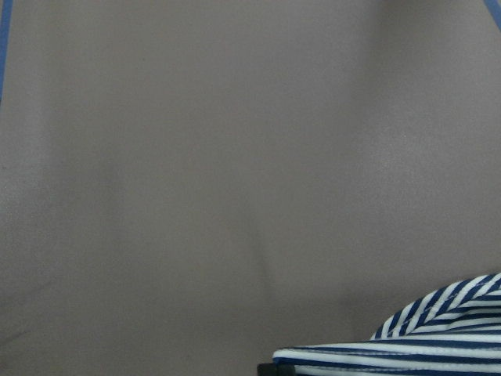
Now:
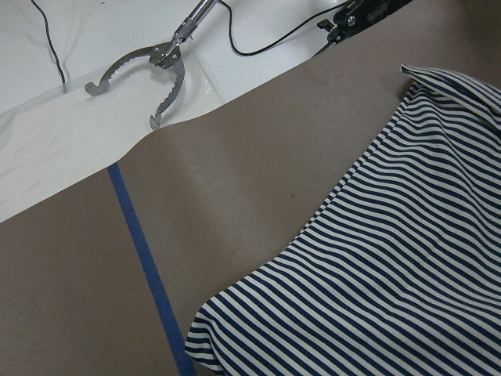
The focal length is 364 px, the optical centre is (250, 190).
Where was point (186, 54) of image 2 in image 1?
out of view
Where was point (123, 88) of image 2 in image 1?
out of view
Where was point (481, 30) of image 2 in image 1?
out of view
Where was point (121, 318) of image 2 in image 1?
out of view
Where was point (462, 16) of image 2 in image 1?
out of view
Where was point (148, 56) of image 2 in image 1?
out of view
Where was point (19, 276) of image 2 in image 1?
out of view
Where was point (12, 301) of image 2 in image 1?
out of view
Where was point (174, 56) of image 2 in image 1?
out of view
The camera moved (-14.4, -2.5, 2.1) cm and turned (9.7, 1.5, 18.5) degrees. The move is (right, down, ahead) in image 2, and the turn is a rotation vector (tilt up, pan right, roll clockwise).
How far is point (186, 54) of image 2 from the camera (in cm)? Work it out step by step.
Match in image 1: out of view, so can't triangulate
Depth ~ 53.8 cm
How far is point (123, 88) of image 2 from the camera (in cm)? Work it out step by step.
Match in image 1: out of view, so can't triangulate
Depth ~ 52.8 cm
